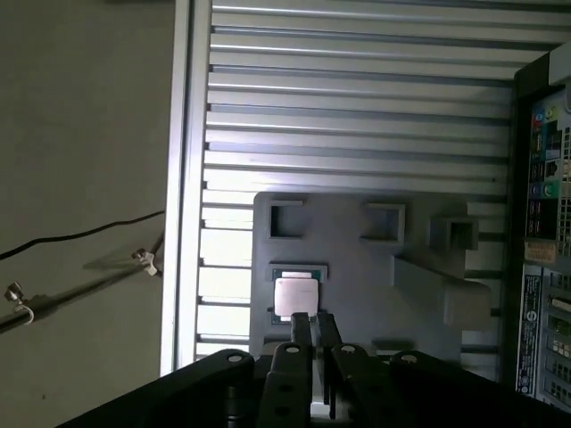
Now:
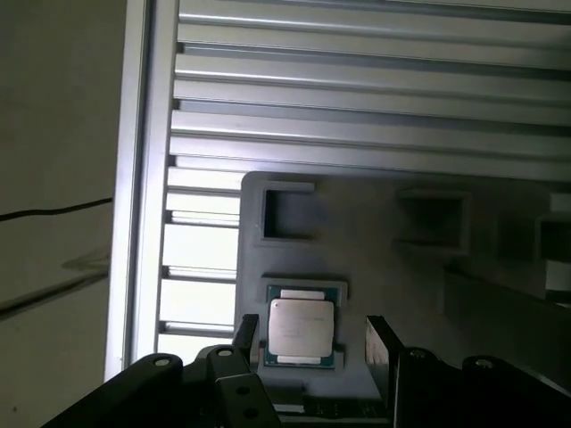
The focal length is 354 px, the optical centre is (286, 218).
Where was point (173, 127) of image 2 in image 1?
[205, 161]
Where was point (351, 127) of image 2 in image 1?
[329, 159]
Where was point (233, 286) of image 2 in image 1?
[249, 271]
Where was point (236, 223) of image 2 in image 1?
[251, 227]
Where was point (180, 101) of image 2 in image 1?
[210, 143]
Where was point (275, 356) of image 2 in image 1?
[279, 316]
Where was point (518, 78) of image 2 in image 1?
[447, 123]
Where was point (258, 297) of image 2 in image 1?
[266, 277]
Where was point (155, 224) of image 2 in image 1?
[194, 229]
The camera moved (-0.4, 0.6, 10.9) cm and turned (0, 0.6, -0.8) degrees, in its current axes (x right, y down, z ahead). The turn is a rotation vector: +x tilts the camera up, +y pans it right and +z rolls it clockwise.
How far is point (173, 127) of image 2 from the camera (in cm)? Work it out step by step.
In image 1: (205, 161)
Lens distortion: small
Without the rotation = (205, 161) rotated by (0, -0.6, 0.8) degrees = (202, 160)
Shift in y = 160 - 127 = 33 px
Pixels from centre = 160 - 218 = -58 px
Depth = (focal length * move down - pixels from centre * move ahead) / shift = (354 * 0.6 - (-58) * 10.9) / 33 = (212.4 - (-632.2)) / 33 = 844.6 / 33 = 25.6 cm
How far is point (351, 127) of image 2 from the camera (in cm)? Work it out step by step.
In image 1: (329, 159)
Lens distortion: small
Without the rotation = (329, 159) rotated by (0, -0.6, 0.8) degrees = (326, 160)
Shift in y = 160 - 127 = 33 px
Pixels from centre = 160 - 218 = -58 px
Depth = (focal length * move down - pixels from centre * move ahead) / shift = (354 * 0.6 - (-58) * 10.9) / 33 = (212.4 - (-632.2)) / 33 = 844.6 / 33 = 25.6 cm
